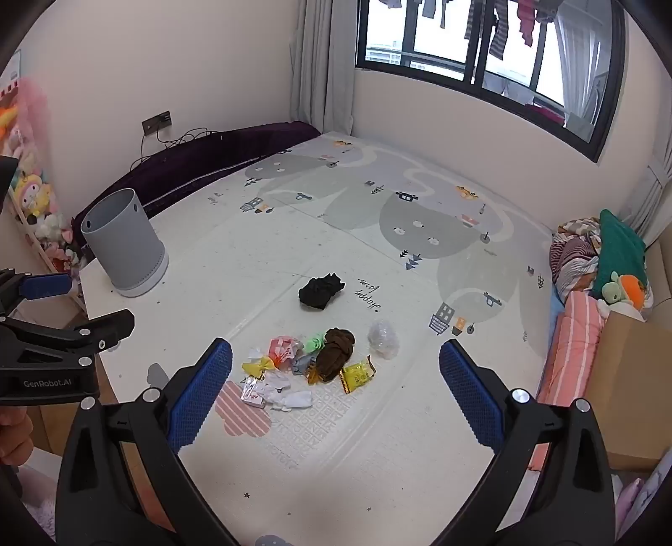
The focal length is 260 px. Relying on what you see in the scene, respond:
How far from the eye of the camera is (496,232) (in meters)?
0.94

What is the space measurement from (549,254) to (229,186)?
152.3 cm

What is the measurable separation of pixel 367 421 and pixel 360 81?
1.73 meters

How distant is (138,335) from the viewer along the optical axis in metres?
0.59

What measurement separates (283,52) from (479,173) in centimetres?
146.6

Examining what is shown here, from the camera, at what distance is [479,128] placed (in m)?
1.05

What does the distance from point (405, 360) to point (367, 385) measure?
115 mm

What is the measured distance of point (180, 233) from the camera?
88.9 cm

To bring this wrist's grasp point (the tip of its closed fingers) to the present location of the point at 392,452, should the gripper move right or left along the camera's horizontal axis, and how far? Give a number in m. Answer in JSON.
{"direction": "right", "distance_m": 0.119}

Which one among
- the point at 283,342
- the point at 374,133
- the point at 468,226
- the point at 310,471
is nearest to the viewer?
the point at 310,471

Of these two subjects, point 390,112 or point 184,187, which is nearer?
point 184,187

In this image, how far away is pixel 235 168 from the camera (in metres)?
1.23

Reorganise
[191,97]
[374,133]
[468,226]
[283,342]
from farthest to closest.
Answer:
[374,133]
[191,97]
[468,226]
[283,342]

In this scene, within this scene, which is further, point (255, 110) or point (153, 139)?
point (255, 110)

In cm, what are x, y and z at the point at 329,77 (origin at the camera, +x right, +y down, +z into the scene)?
(-4.3, -120.2, 129.2)

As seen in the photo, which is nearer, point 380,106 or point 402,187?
point 402,187

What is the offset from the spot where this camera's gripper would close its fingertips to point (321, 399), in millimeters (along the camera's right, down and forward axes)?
(-34, 255, 397)

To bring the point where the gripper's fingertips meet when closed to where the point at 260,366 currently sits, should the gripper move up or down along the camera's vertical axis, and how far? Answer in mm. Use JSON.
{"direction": "down", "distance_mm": 173}

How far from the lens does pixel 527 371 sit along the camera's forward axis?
538mm

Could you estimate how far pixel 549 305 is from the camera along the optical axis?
0.69 meters

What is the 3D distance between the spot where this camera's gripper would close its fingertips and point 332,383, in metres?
0.48

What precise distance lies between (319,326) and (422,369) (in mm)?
282

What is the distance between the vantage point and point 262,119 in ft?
4.84

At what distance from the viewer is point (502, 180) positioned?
3.662 feet

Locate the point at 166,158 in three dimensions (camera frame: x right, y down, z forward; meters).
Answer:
(-0.877, -0.574, 1.036)

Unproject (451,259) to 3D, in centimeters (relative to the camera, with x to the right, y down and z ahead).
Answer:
(38.8, -3.3, 81.3)

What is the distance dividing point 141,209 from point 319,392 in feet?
2.41
